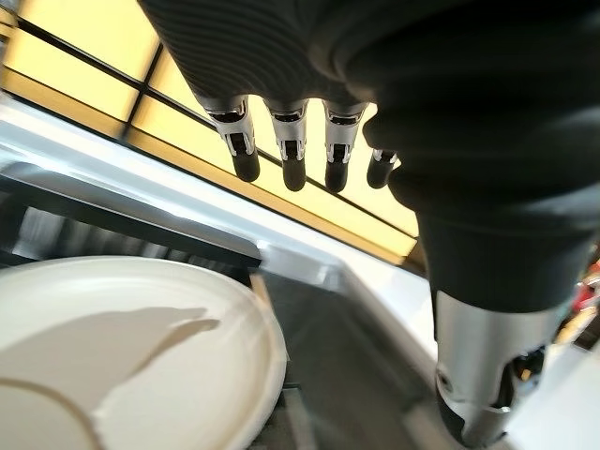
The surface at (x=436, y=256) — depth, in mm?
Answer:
~75 mm
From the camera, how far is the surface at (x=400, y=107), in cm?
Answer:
~6.2 cm
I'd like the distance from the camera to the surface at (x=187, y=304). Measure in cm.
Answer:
~25.6 cm
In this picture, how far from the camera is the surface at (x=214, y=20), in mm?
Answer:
~63 mm
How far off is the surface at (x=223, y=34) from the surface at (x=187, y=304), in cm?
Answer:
~23.2 cm
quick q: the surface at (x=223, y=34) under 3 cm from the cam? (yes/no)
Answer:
no
